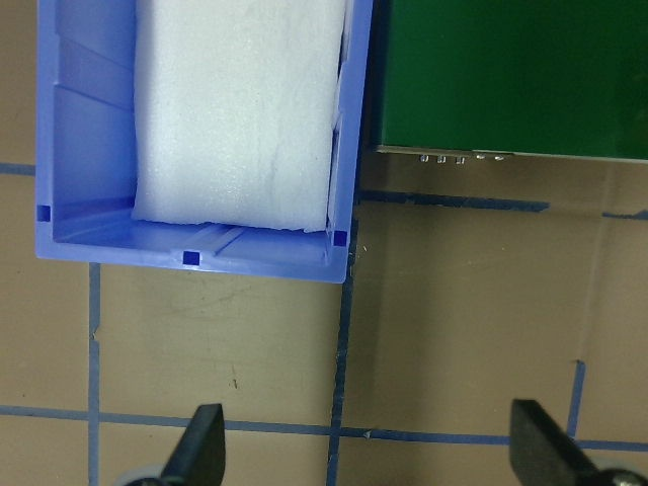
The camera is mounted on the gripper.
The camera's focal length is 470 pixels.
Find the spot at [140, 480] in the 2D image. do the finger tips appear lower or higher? higher
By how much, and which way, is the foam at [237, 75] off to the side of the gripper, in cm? left: 8.9 cm
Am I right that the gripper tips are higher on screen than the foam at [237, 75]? no
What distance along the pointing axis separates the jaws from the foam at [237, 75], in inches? 9.9 in
